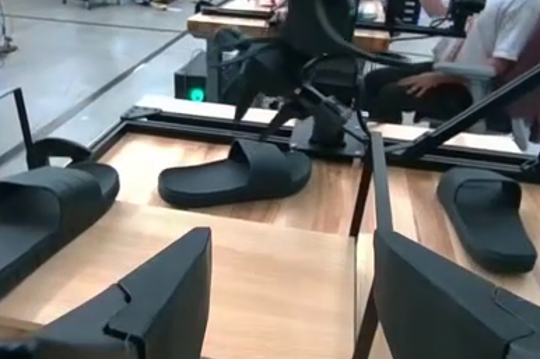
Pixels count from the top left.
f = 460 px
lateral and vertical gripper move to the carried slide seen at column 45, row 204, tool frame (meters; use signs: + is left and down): [0.233, 0.137]
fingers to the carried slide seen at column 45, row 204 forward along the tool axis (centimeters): 33.5
